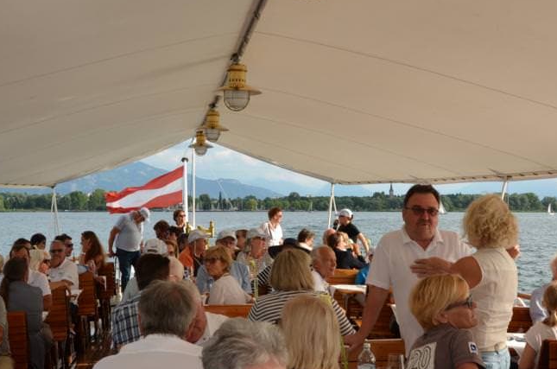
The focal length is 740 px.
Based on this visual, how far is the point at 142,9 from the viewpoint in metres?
4.91

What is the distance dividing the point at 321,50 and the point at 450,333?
4.04 meters

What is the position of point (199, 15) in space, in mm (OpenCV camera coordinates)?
(-596, -1266, 5705)

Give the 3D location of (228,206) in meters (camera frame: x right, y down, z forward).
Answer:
(-2.28, 1.03, 33.77)

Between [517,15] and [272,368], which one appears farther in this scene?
[517,15]

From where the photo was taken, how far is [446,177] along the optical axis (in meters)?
11.8

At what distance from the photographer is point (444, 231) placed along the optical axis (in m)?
4.21

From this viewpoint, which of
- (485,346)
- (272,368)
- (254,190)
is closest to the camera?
(272,368)

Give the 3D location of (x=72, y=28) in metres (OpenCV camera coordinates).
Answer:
(-1.31, -0.99, 4.77)

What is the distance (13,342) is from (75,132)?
15.1 ft

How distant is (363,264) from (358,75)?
380 centimetres

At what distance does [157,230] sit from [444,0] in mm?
7246

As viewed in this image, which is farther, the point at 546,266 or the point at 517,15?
the point at 546,266

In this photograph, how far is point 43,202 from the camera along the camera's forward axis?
18787 millimetres

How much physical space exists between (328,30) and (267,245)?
3.91 metres

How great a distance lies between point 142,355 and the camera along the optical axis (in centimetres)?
270

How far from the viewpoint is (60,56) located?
5393 millimetres

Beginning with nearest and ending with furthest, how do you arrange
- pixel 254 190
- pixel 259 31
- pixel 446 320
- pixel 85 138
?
1. pixel 446 320
2. pixel 259 31
3. pixel 85 138
4. pixel 254 190

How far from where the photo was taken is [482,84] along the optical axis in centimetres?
602

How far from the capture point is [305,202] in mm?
24891

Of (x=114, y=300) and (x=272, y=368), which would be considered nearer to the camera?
(x=272, y=368)

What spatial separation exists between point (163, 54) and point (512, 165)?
4851mm

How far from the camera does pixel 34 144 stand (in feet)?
31.9
